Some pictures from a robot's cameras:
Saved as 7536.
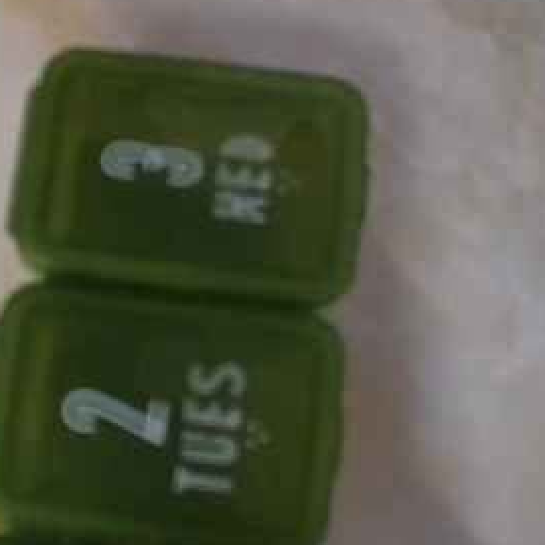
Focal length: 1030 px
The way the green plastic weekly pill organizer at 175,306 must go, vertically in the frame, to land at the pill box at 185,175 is up.
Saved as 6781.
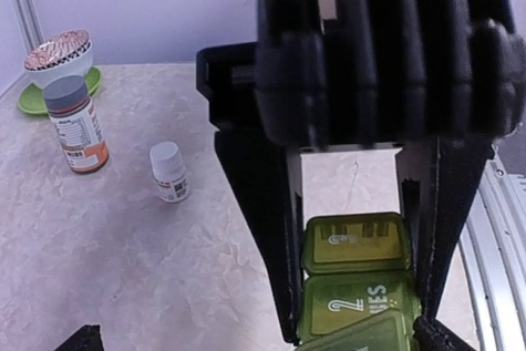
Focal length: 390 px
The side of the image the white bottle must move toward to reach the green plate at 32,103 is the left.
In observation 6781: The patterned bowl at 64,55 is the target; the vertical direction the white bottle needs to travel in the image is up.
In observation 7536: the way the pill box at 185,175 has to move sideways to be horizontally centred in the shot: right.
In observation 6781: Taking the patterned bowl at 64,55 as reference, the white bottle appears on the right side in the photo.
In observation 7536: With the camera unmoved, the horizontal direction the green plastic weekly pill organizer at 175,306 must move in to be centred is right.
